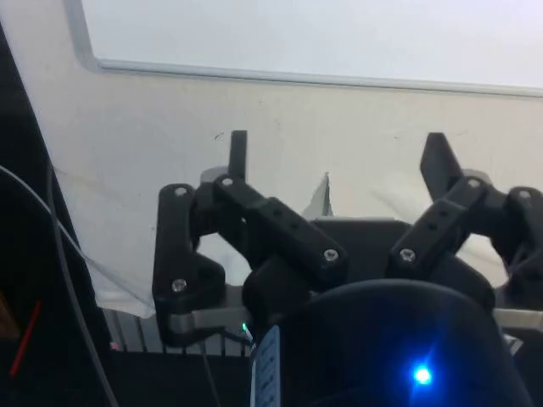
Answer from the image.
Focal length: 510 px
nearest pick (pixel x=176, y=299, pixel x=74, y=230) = pixel x=176, y=299
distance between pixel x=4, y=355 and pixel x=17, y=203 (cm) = 34.6
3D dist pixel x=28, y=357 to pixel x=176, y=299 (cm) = 99.4
